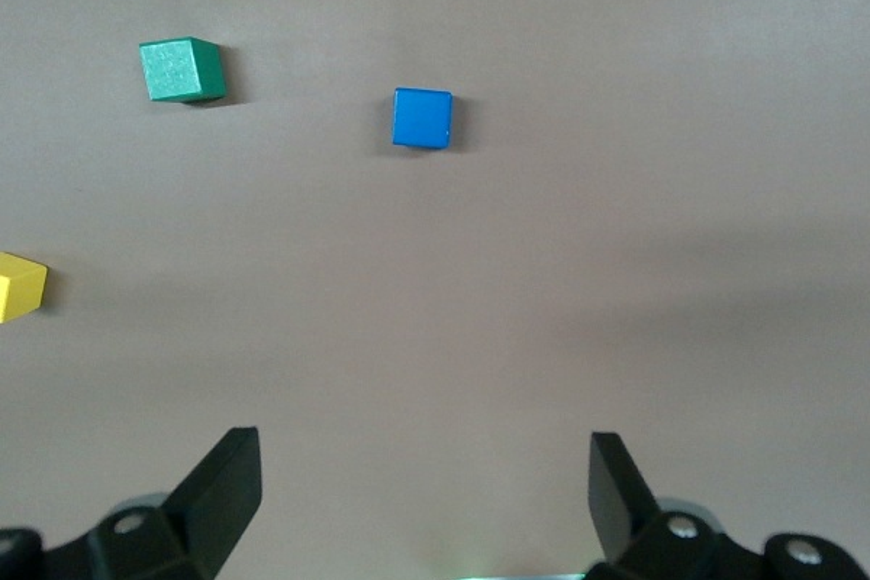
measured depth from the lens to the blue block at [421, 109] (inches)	19.2
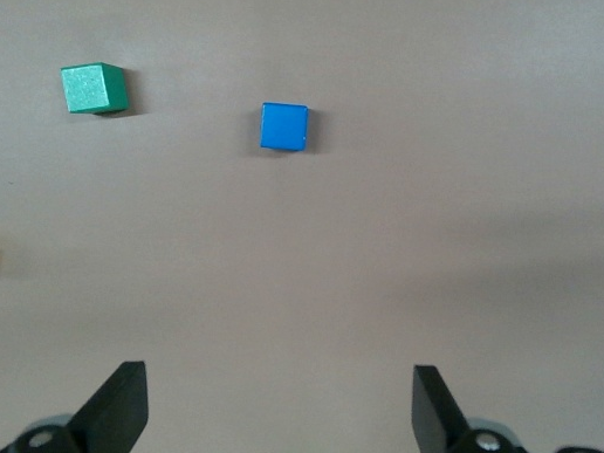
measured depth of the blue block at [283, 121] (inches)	19.5
